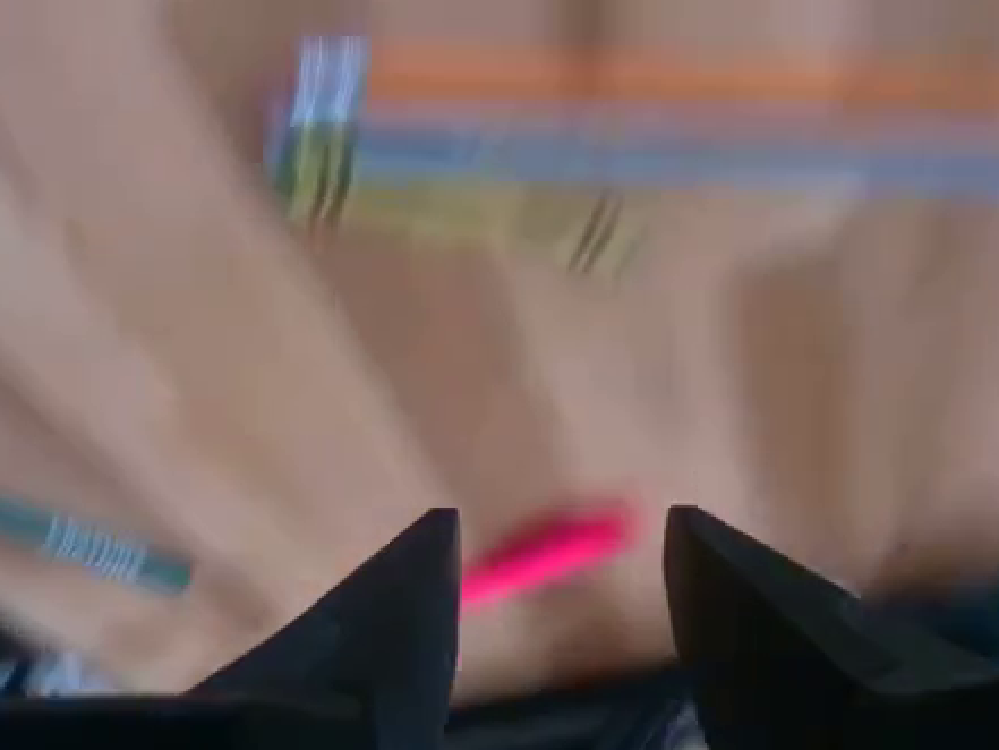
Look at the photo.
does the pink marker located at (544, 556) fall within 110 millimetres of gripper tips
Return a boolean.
false
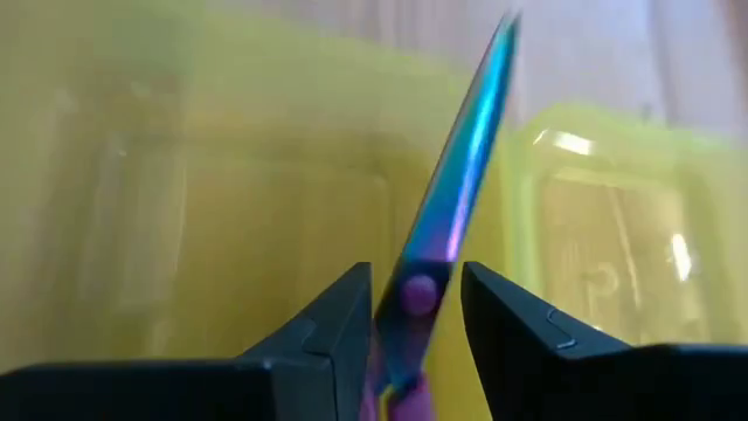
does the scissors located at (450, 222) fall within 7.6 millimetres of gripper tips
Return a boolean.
false
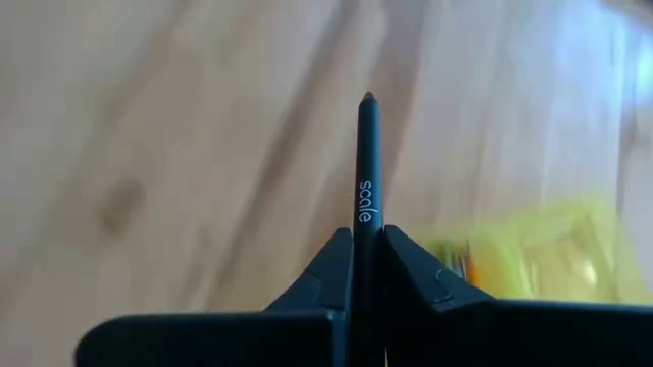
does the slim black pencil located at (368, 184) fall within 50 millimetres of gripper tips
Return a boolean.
true
